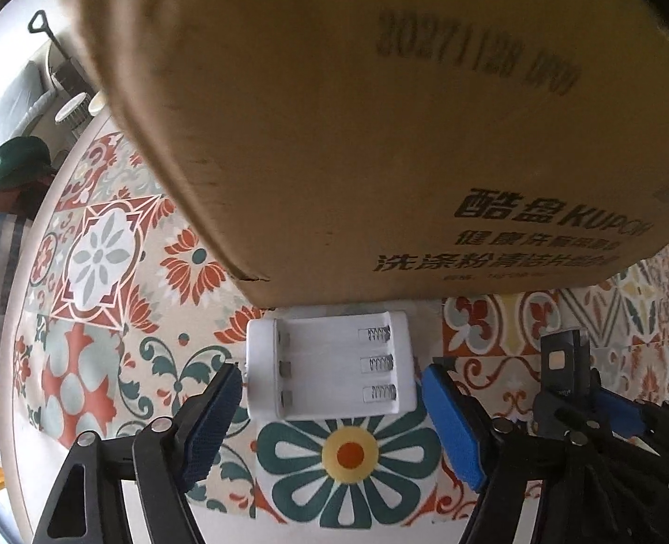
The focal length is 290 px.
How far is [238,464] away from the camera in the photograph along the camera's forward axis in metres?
0.114

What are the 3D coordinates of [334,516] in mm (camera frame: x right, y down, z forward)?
(0, 118, 104)

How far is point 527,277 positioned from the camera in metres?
0.118

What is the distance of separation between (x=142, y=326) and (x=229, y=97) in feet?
0.506

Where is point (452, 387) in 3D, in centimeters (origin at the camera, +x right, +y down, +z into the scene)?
(4.3, 4.1, 9.3)

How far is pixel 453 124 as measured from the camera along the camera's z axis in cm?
4.0

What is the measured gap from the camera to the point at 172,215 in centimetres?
16.9

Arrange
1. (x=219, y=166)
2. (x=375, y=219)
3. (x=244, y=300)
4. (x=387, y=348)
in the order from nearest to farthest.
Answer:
(x=219, y=166) → (x=375, y=219) → (x=387, y=348) → (x=244, y=300)

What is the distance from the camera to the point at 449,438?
79 millimetres

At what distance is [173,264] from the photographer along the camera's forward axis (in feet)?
0.509

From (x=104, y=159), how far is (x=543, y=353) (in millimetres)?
382

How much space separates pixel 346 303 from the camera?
140 millimetres

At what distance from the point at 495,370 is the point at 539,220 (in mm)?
99

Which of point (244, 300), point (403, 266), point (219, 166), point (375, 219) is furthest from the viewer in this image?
point (244, 300)

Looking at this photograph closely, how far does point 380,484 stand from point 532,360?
0.110 meters

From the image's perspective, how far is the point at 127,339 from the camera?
0.136m

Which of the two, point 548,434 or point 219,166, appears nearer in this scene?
point 219,166

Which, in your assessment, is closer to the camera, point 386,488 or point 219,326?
point 386,488

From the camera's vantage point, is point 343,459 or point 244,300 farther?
point 244,300

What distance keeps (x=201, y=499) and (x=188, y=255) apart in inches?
5.51

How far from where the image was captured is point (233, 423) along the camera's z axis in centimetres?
12.2

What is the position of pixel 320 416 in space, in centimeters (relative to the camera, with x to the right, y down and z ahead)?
(-0.6, 6.4, 11.7)

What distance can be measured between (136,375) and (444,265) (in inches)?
6.56
